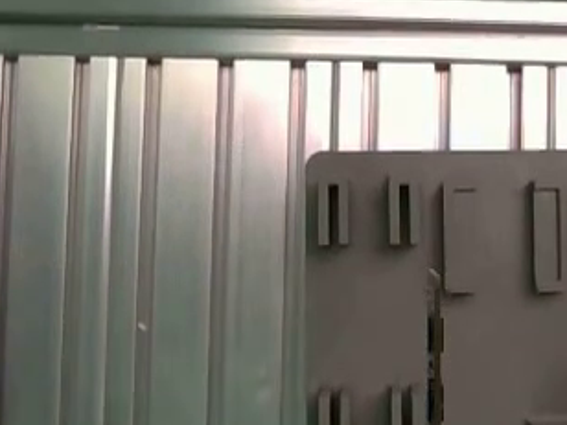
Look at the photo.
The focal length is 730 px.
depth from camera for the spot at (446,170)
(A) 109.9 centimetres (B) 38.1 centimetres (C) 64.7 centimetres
B
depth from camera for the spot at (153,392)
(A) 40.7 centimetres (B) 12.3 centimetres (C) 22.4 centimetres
A
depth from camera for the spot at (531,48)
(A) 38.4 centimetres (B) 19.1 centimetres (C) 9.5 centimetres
A
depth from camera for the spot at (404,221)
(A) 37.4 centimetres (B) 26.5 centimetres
A
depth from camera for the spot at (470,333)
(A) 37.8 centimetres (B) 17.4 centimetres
A
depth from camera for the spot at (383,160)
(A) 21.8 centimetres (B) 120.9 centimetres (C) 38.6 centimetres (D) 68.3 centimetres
C
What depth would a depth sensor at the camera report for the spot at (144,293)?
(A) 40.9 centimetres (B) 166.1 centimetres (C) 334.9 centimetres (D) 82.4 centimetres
A
